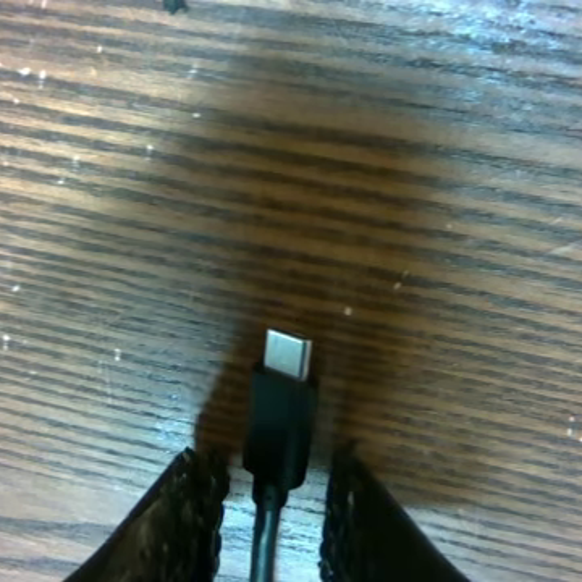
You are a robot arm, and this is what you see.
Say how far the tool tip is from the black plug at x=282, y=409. 1.5cm away.
